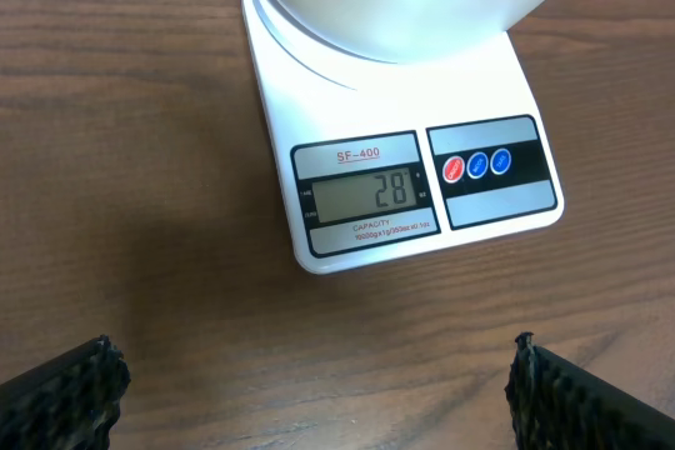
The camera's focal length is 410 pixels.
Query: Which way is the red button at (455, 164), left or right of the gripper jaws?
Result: That's right.
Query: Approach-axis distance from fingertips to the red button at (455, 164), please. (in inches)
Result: 5.3 in from the fingertips.
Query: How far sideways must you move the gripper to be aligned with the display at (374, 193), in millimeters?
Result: 27 mm to the right or so.
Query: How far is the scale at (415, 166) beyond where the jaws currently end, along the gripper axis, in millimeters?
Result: About 130 mm.
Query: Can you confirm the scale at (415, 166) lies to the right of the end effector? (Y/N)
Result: Y
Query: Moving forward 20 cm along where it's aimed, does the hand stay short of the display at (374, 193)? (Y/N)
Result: N
